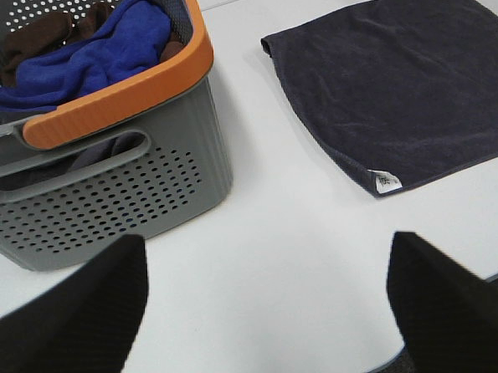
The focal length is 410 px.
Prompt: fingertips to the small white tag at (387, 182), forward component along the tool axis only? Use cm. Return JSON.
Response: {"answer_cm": 28.5}

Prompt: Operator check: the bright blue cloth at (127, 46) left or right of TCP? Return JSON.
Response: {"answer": "left"}

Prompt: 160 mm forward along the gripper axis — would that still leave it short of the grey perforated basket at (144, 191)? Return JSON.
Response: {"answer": true}

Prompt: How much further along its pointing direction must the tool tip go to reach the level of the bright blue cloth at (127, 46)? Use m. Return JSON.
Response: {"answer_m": 0.417}

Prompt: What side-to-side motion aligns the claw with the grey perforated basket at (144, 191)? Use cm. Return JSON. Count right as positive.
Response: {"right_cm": -10.3}

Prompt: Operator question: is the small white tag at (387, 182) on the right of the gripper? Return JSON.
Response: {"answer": true}

